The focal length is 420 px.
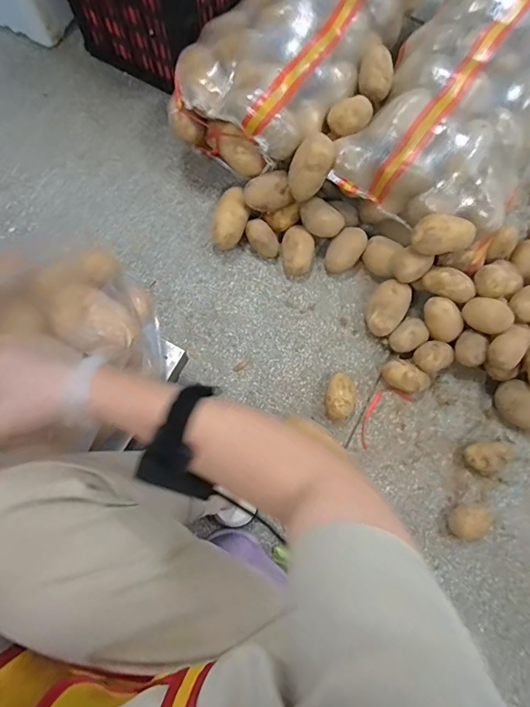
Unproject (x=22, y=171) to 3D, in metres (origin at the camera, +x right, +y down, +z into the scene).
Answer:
(-0.539, -0.404, 0.937)

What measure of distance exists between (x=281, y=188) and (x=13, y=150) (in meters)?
0.632

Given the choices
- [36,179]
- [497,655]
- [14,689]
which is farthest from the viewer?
[36,179]

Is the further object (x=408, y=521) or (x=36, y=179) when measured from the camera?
(x=36, y=179)

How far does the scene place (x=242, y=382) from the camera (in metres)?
0.806

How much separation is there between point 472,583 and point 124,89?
1.250m

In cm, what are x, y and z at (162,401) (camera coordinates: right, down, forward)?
(-7.8, 3.7, 32.2)

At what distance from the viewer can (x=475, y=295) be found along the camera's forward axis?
2.519 ft

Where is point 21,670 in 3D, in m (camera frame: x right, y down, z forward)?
(-0.189, 0.246, 0.326)

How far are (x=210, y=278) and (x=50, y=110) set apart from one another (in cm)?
58.0

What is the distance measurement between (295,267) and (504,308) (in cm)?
38.5

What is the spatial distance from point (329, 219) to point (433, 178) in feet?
0.623

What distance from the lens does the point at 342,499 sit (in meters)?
0.271

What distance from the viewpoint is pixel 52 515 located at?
1.050 ft

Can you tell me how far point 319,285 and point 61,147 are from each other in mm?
665

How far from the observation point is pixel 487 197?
0.748 m

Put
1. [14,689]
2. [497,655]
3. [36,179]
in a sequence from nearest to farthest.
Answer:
1. [14,689]
2. [497,655]
3. [36,179]

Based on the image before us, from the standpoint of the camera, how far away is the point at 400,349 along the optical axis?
793 millimetres

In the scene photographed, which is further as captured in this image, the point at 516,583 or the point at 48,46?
the point at 48,46

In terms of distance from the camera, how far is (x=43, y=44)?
1007 mm

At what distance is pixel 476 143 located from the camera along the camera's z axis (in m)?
0.722

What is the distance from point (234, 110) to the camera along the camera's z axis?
74.9cm
